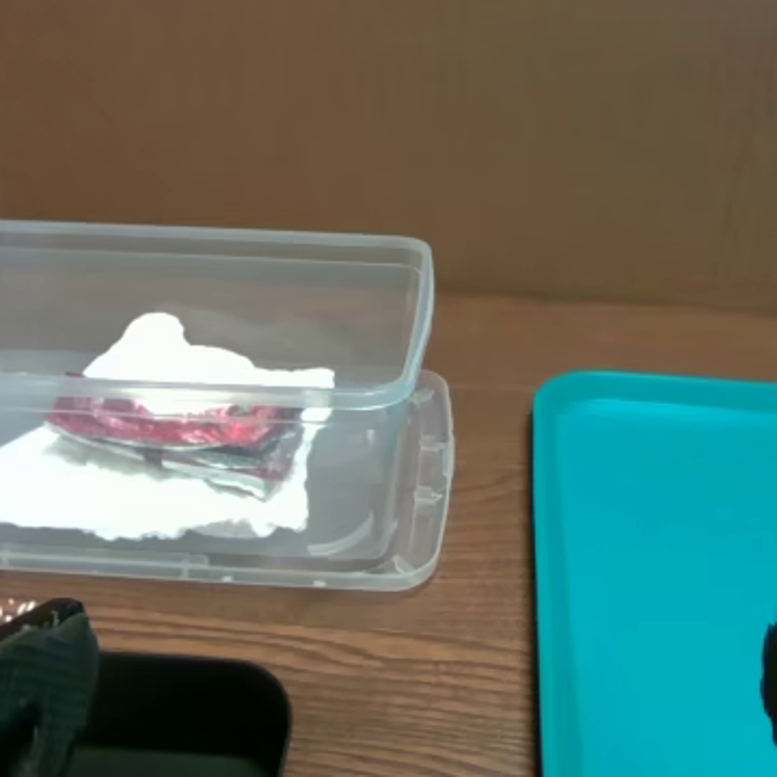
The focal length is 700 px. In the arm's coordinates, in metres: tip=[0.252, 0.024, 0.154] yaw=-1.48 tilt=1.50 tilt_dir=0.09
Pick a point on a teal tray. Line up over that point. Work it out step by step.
Teal tray: pixel (745, 499)
Going straight down, the gripper lands: below the picture
Error right in the picture ≈ 0.176 m
Error up in the picture ≈ 0.236 m
Picture right, in the arm's axes = (cos(yaw), sin(yaw)) = (cos(-1.48), sin(-1.48)) = (0.091, -0.996)
Picture up, in the arm's axes = (-sin(yaw), cos(yaw)) = (0.996, 0.091)
Move = error right * picture right + error up * picture up = 0.176 * (0.091, -0.996) + 0.236 * (0.996, 0.091) = (0.251, -0.154) m
New position = tip + move = (0.252, 0.024) + (0.251, -0.154) = (0.503, -0.130) m
Distance to move = sqrt(0.251^2 + (-0.154)^2) = 0.294 m
Lined up to begin with (within 0.02 m)? 0.294 >= 0.02, so no
